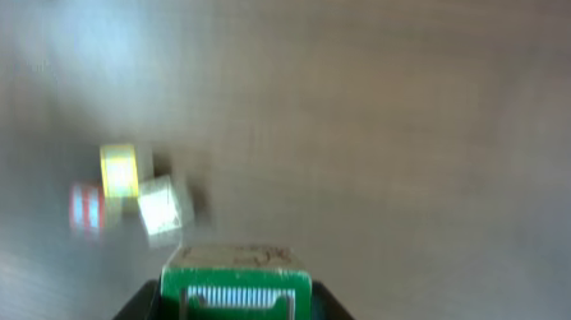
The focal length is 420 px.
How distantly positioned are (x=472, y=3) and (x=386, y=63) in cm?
6.4

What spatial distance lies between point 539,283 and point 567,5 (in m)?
0.183

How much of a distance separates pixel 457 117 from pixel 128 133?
0.247 meters

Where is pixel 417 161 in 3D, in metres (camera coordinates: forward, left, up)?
(0.302, -0.091, -0.001)

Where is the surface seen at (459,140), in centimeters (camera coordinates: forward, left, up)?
(29.7, -11.7, 1.3)

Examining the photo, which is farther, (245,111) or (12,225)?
(12,225)

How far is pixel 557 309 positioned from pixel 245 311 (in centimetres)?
30.6

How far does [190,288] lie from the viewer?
7.8 centimetres

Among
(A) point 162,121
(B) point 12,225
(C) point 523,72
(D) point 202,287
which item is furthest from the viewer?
(B) point 12,225

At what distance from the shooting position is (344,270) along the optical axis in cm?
32.2

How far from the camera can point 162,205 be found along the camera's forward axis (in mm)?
300

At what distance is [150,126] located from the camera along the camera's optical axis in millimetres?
324

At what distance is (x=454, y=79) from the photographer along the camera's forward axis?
291mm

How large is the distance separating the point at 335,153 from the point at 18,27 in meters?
0.285

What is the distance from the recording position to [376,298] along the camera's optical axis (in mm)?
323

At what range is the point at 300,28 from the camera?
29.8 cm

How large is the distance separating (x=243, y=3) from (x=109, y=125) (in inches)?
5.78

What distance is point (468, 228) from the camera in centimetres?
30.6

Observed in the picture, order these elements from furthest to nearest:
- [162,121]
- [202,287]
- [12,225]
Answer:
[12,225], [162,121], [202,287]

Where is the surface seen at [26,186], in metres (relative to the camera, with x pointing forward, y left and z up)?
(0.348, 0.234, -0.024)

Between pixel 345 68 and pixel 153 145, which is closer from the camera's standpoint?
pixel 345 68

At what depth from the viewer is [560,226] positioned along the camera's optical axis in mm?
298
